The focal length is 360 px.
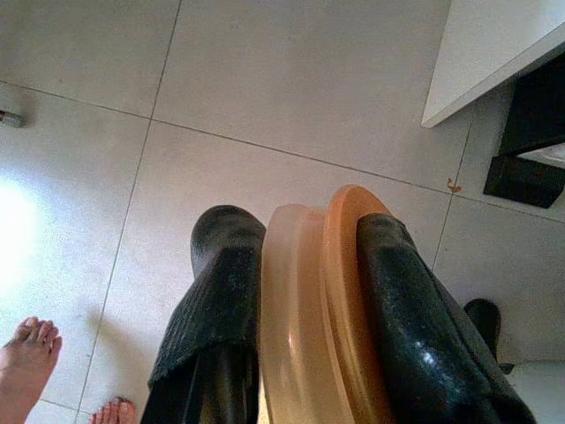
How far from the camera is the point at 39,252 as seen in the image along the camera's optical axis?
675 millimetres

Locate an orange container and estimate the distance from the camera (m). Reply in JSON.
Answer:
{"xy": [327, 310], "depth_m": 0.069}

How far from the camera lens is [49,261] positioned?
0.675 metres

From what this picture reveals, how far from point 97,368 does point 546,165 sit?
2.891 ft

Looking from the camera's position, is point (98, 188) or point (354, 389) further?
point (98, 188)

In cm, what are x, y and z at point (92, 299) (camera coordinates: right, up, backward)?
(-36.7, -17.3, -67.5)

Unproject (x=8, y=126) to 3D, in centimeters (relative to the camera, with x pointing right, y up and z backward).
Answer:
(-52.2, 15.4, -66.8)

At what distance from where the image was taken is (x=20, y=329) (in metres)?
0.652

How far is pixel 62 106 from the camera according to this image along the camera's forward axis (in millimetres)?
661

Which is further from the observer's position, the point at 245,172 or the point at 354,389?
the point at 245,172

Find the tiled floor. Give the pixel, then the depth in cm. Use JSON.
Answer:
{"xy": [266, 80], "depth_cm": 63.0}

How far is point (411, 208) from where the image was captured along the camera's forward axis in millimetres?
623

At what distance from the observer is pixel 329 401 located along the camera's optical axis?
6.1cm

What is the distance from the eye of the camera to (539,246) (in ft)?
2.010

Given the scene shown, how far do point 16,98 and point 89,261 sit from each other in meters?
0.335

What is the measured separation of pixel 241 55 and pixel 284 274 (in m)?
0.631

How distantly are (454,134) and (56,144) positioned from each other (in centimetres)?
72.1

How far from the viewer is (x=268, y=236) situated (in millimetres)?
91
